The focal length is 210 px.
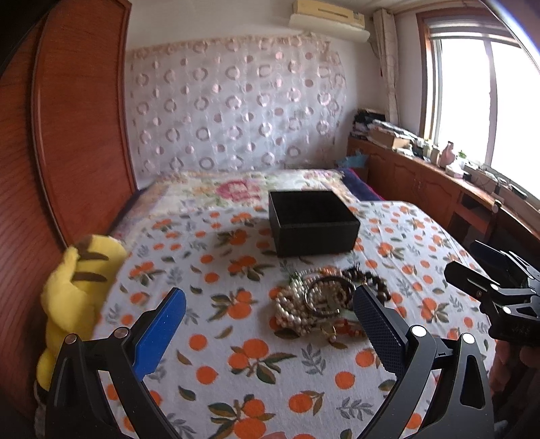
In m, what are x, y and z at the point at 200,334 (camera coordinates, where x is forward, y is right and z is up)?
(0.202, -0.077, -0.117)

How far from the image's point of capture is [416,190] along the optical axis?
129.5cm

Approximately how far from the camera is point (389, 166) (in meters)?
1.561

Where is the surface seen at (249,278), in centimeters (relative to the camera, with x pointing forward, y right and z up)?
(27.7, -2.7, -6.7)

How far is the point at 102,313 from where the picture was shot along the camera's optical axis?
200 mm

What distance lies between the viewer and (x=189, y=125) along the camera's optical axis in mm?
1789

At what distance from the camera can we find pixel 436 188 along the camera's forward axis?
3.587ft

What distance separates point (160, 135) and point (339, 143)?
1.954 m

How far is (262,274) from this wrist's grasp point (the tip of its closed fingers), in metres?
0.156

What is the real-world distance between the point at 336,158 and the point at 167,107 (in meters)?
1.942

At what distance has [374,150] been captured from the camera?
1.728m

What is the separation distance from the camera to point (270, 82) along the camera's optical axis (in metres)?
1.689

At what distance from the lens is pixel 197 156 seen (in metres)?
1.982

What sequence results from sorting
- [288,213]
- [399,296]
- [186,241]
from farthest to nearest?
[288,213] > [186,241] > [399,296]

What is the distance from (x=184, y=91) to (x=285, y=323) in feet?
7.161

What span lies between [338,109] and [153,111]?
195.1 centimetres

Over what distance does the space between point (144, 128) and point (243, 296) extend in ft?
7.272

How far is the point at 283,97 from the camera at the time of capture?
5.881ft

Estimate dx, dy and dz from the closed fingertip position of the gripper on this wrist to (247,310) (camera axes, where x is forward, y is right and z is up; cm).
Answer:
(10.3, -2.6, -6.1)

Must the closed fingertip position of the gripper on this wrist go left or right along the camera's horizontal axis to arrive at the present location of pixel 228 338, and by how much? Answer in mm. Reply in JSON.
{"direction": "left", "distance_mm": 44}

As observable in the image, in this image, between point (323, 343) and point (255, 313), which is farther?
point (255, 313)

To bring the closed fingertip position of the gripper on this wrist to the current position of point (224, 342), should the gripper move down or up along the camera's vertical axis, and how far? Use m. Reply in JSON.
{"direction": "down", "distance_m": 0.086}

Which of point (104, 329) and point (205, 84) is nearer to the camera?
point (104, 329)

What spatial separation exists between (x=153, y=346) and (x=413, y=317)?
28.5cm

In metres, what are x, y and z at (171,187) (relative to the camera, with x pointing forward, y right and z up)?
(1.182, -0.613, 0.267)

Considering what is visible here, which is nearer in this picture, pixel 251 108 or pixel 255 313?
pixel 255 313

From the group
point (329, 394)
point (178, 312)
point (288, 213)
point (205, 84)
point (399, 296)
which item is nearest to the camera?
point (178, 312)
